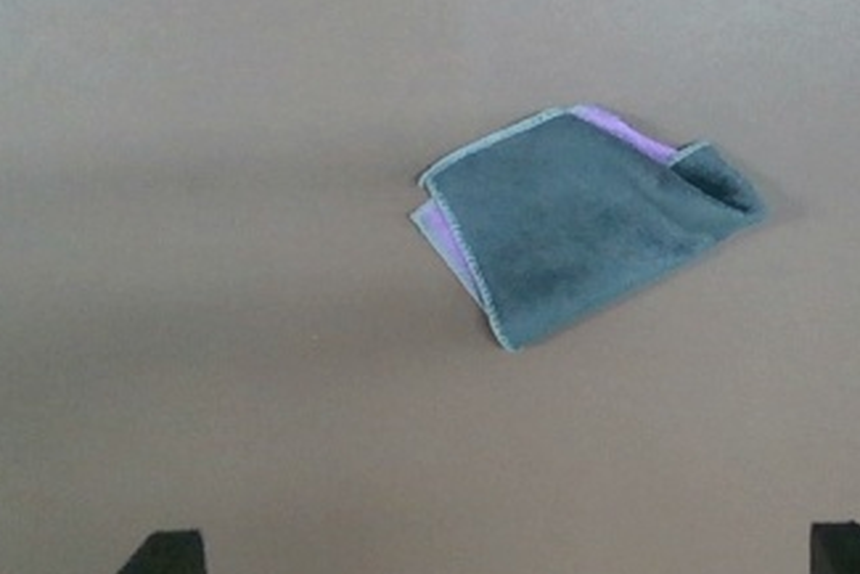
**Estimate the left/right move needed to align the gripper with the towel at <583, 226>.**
1.6 cm to the right

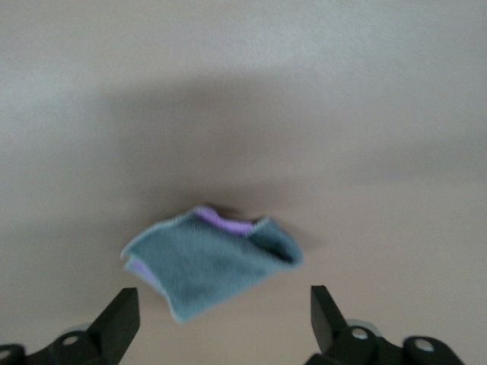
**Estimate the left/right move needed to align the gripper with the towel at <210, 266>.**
2.8 cm to the left

